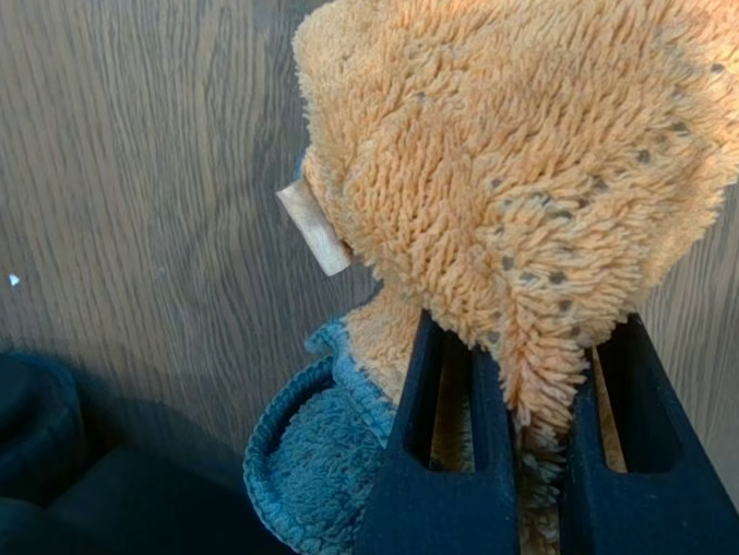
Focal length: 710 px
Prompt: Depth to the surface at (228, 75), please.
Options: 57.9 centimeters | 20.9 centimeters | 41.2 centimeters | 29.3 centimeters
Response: 41.2 centimeters

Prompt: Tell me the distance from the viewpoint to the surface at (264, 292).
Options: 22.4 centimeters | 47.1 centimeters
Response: 47.1 centimeters

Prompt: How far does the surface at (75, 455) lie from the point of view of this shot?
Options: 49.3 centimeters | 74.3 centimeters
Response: 49.3 centimeters

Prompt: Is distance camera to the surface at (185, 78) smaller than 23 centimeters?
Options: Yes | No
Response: No

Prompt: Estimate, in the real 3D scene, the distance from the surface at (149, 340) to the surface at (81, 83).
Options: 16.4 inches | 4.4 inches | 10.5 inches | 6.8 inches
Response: 6.8 inches

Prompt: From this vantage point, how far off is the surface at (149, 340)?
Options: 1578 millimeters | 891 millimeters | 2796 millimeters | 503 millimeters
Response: 503 millimeters

